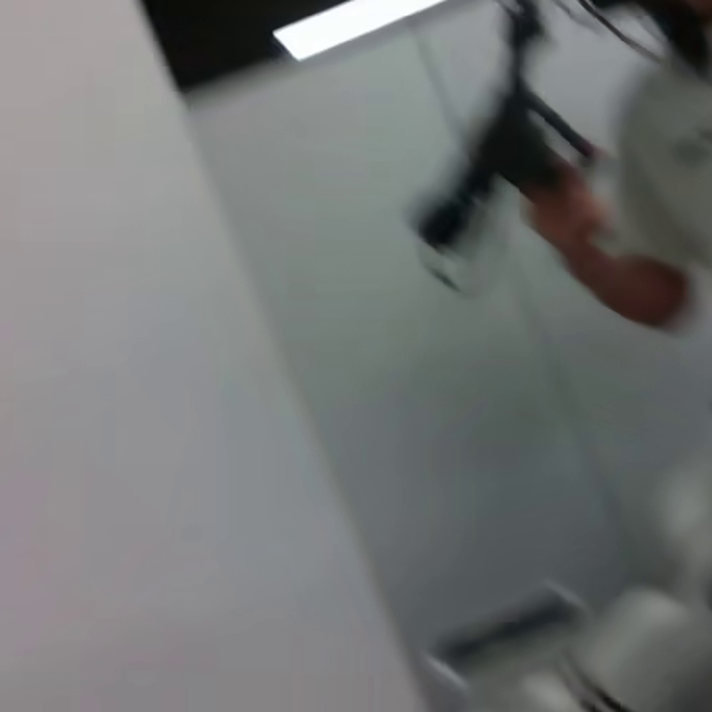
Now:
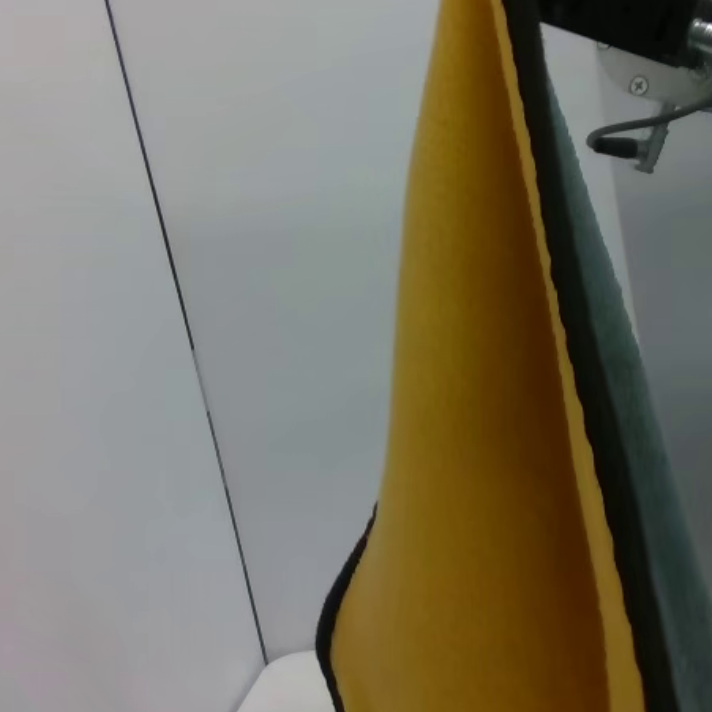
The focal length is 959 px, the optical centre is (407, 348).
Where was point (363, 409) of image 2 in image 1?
out of view
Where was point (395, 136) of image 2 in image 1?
[123, 553]
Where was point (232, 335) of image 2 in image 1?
out of view
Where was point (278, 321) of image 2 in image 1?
out of view
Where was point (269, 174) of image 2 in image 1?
[2, 622]
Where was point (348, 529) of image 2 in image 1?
out of view
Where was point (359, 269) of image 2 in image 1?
[112, 688]
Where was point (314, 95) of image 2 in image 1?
[36, 536]
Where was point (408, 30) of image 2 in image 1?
[116, 457]
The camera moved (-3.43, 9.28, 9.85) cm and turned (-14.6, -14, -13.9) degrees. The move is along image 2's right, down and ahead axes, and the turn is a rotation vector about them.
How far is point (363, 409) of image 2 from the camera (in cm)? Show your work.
Same point in image 1: out of view, so can't triangulate
Depth by eye ≈ 82.9 cm
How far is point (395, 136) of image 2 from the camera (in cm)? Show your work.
Same point in image 1: (123, 553)
Lens distortion: small
Corrected for the turn = (123, 553) rotated by (14.6, 14, 13.9) degrees = (357, 261)
Disparity in y = 261 - 136 = 125 px
Pixels from centre = 261 - 348 = -87 px
Depth = (focal length × move down - pixels from centre × move ahead) / disparity = (959 × 9.28 - (-87) × 9.85) / 125 = (8899.52 - (-856.95)) / 125 = 9756.47 / 125 = 78.1 cm
